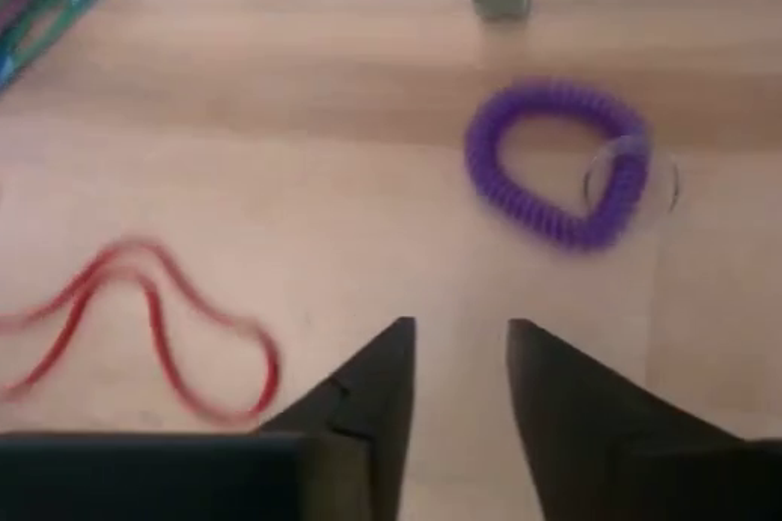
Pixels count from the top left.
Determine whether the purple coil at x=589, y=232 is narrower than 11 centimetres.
yes
